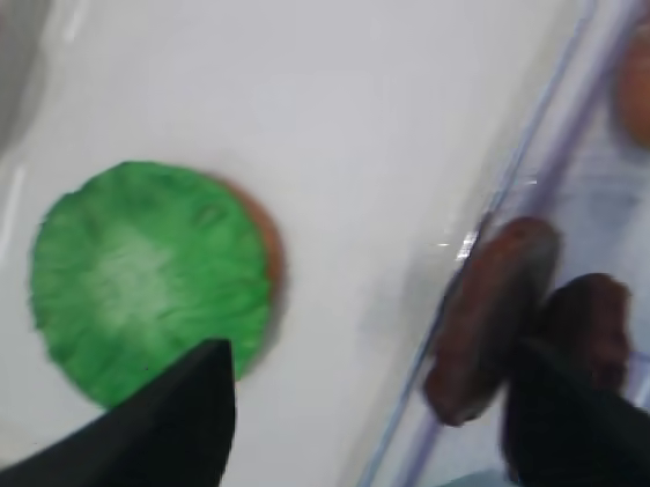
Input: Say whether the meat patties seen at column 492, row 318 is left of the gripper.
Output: Nope.
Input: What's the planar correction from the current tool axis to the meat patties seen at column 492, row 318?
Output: Right: 45 mm, down: 28 mm.
